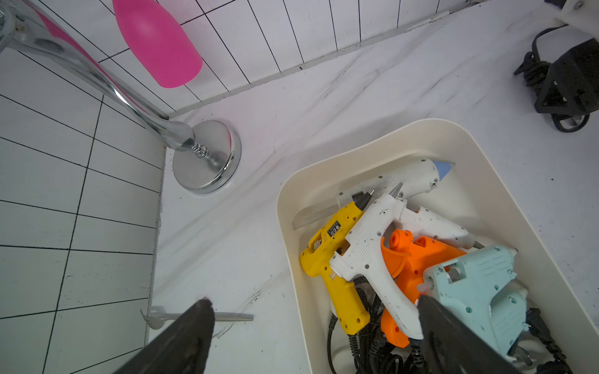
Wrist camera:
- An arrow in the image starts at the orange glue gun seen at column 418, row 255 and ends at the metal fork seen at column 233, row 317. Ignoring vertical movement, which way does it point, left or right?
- Left
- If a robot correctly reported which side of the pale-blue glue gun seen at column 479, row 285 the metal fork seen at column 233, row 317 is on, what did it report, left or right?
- Left
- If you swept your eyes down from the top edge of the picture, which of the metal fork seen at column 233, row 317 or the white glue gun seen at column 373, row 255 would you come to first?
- The white glue gun
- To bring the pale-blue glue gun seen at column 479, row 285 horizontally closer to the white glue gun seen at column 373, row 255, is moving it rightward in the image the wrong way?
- Yes
